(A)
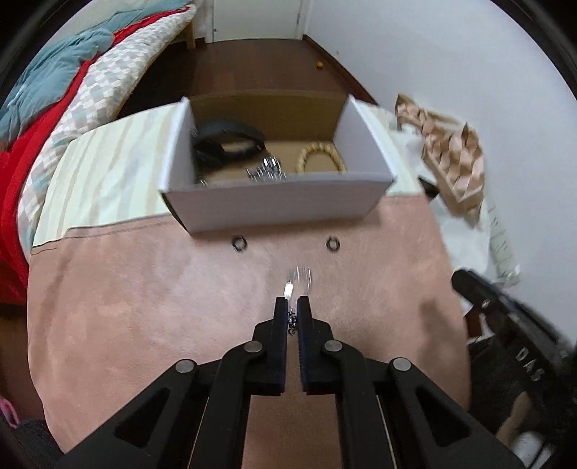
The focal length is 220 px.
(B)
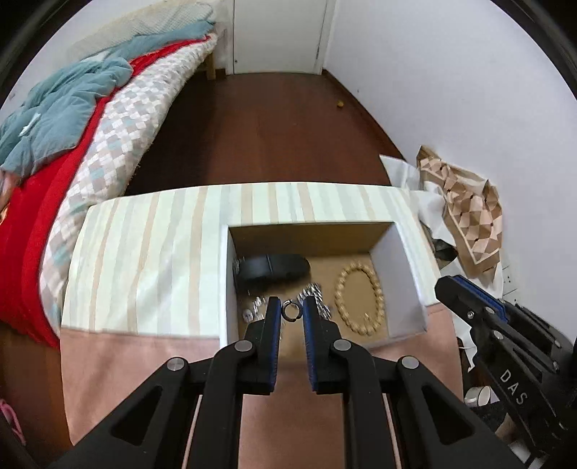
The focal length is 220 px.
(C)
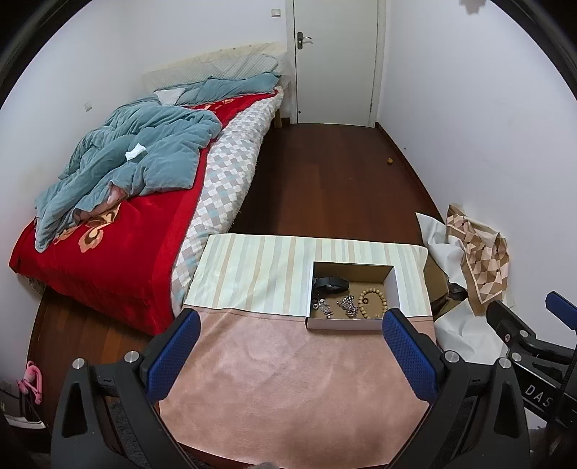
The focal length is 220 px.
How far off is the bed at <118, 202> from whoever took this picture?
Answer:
610 mm
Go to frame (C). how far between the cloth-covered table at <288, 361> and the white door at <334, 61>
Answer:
2282 mm
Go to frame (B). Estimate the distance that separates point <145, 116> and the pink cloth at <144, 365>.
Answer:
549 mm
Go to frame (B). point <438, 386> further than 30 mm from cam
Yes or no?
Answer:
yes
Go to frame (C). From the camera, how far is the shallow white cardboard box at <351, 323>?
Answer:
366 mm
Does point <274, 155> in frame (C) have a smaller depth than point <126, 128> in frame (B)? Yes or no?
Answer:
no
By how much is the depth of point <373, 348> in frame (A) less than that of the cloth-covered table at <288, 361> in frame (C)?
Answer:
200 mm
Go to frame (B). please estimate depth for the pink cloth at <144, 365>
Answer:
176 mm
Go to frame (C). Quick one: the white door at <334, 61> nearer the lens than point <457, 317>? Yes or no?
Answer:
no
